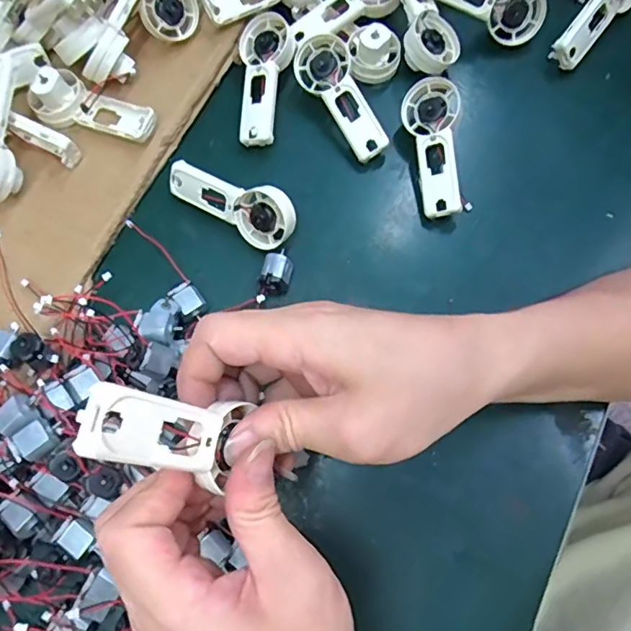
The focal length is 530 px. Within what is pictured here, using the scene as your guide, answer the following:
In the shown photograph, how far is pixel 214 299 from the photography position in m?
0.360

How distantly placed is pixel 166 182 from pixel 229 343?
20.2cm

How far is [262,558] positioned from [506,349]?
0.430 feet

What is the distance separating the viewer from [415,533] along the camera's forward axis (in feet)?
1.044

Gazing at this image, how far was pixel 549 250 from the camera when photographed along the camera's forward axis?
0.370 m

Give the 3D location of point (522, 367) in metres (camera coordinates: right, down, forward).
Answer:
(0.087, 0.022, 0.223)

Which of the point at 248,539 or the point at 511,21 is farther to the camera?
the point at 511,21

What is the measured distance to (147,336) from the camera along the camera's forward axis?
306mm

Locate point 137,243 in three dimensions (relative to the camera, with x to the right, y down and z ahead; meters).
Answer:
(-0.125, -0.050, 0.373)

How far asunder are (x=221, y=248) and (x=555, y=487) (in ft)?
0.854

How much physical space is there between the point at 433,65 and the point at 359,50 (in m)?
0.057

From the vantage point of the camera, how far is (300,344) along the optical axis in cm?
21.0

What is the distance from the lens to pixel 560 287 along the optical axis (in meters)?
0.366

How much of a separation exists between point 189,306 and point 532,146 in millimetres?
264

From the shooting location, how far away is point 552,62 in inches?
15.56

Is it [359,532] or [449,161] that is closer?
[359,532]

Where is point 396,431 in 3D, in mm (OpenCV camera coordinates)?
(31, 45, 207)

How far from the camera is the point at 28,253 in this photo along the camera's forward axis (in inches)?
14.04

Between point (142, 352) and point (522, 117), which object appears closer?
point (142, 352)

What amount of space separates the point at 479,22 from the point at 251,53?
0.547 ft

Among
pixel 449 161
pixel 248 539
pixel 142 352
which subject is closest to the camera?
pixel 248 539

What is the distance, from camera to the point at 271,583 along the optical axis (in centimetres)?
20.1

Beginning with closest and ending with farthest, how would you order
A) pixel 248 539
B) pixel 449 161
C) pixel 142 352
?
pixel 248 539
pixel 142 352
pixel 449 161
